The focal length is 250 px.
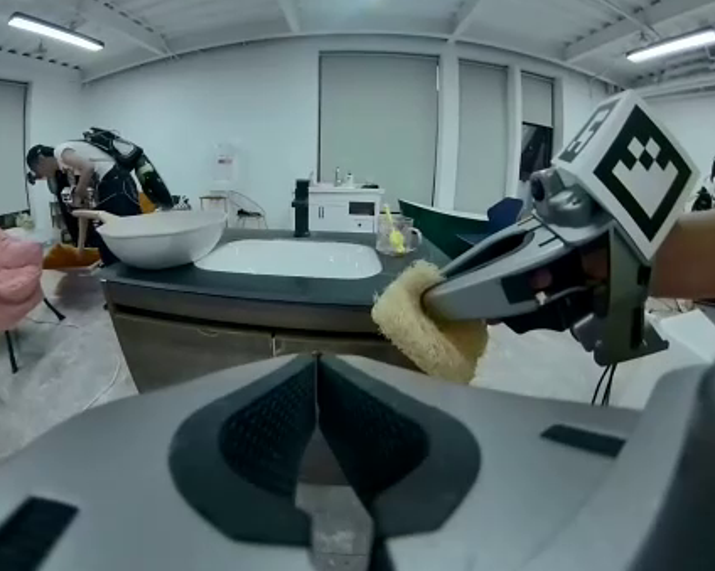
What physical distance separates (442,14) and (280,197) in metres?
3.056

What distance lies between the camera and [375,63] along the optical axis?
2.477 meters

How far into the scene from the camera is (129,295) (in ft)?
1.298

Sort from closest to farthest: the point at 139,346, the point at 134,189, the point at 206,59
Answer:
the point at 139,346
the point at 134,189
the point at 206,59

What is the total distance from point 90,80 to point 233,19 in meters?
2.813

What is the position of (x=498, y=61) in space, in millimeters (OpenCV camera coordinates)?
(2002, -2748, 2394)

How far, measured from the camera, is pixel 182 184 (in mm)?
2846

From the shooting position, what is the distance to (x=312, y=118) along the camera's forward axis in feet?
8.815

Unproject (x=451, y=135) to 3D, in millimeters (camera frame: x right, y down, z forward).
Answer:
(1237, -1800, 2800)

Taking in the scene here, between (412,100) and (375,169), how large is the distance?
3.382 feet

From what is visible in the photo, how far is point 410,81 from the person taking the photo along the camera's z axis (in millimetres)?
2602

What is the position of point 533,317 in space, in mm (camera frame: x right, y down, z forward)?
(130, 28, 180)

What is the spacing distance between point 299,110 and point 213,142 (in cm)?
125.5

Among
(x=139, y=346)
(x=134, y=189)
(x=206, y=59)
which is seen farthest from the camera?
(x=206, y=59)

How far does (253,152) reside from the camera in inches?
109.39

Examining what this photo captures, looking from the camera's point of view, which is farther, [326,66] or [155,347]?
[326,66]

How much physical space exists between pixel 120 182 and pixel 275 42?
2.773 meters

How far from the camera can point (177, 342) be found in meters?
0.446

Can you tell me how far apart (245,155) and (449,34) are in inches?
118.24

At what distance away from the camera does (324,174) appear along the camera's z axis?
3030 millimetres

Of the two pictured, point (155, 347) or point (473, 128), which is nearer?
point (155, 347)

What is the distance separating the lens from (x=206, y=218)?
60.5 cm
